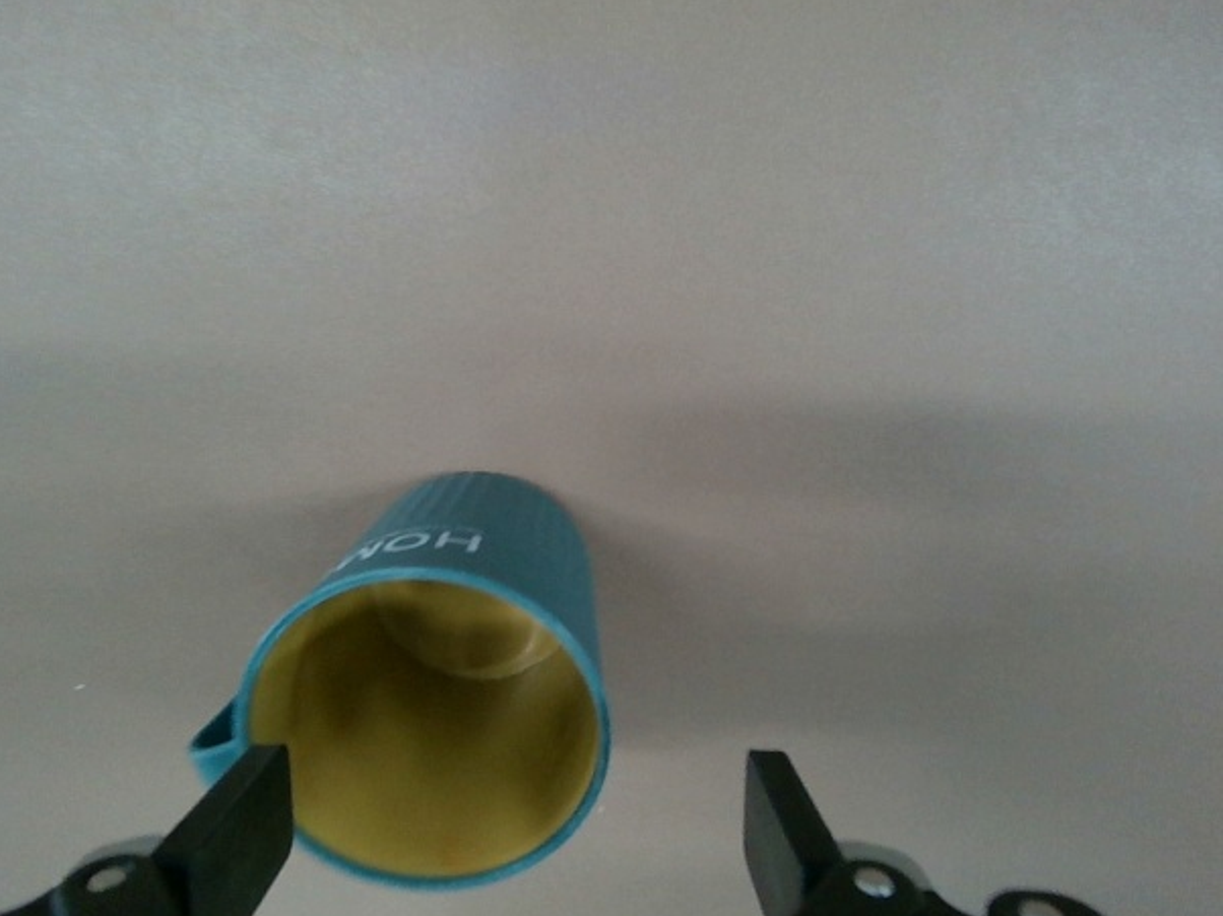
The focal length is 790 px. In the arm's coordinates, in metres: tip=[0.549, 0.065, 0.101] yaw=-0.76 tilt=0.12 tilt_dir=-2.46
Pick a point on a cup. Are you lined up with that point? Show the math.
Cup: pixel (439, 691)
Where the gripper would land: (547, 585)
Error right in the picture ≈ -0.036 m
Error up in the picture ≈ -0.032 m
Picture right, in the arm's axes = (cos(yaw), sin(yaw)) = (cos(-0.76), sin(-0.76)) = (0.725, -0.689)
Picture up, in the arm's axes = (-sin(yaw), cos(yaw)) = (0.689, 0.725)
Move = error right × picture right + error up × picture up = -0.036 × (0.725, -0.689) + (-0.032) × (0.689, 0.725) = (-0.048, 0.002) m
Goal = tip + move = (0.549, 0.065) + (-0.048, 0.002) = (0.501, 0.067) m
Distance to move = √((-0.048)² + 0.002²) = 0.048 m
Lined up (within 0.02 m)? 0.048 ≥ 0.02, so no
